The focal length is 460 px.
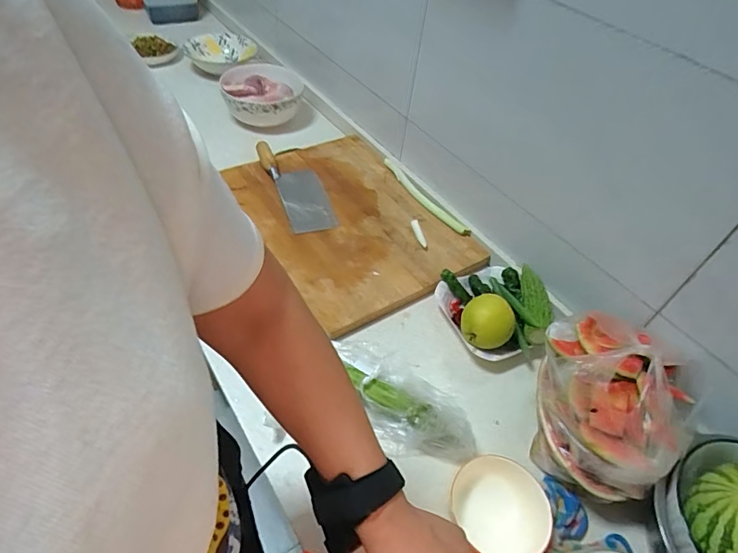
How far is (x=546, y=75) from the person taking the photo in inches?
35.37

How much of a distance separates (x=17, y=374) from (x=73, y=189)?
0.234 ft

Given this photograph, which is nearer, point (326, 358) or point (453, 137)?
point (326, 358)

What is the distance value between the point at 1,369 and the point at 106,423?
0.041 meters

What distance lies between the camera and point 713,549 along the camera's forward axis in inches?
19.22

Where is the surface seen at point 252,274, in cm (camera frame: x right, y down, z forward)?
(-8.0, -0.1, 31.6)

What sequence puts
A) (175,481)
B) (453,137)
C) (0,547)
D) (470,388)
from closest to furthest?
1. (0,547)
2. (175,481)
3. (470,388)
4. (453,137)

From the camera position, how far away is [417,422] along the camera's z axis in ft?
2.060

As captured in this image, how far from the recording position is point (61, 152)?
17.5 centimetres

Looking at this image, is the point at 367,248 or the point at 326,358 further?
the point at 367,248

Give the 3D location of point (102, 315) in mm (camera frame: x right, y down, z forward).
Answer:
(-108, 16, 185)

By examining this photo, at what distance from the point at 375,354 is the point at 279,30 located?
3.299ft

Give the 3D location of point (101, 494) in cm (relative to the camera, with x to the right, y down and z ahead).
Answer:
(-10.5, 8.5, 17.9)

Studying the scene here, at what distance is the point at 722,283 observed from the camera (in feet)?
1.862

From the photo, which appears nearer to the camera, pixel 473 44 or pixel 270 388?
pixel 270 388

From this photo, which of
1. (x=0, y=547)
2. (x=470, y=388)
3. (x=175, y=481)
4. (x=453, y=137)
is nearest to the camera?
(x=0, y=547)

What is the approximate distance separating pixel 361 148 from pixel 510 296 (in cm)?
51.8

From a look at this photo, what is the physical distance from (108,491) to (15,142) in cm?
13.6

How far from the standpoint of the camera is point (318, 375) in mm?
361

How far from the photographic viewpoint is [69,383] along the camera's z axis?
0.173 metres

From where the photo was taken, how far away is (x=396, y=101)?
98.0 cm

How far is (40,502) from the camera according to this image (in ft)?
0.543

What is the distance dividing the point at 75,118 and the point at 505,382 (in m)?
0.669
